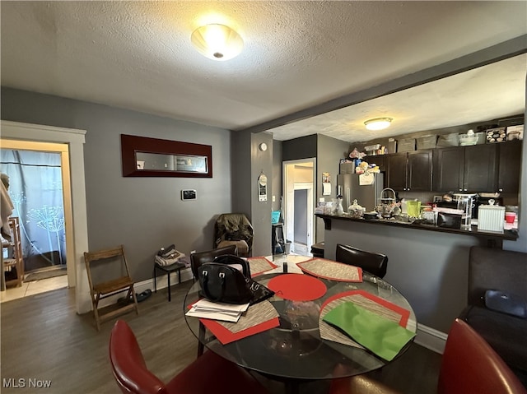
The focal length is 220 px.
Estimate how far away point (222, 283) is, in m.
1.276
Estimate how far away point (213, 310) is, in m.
1.228
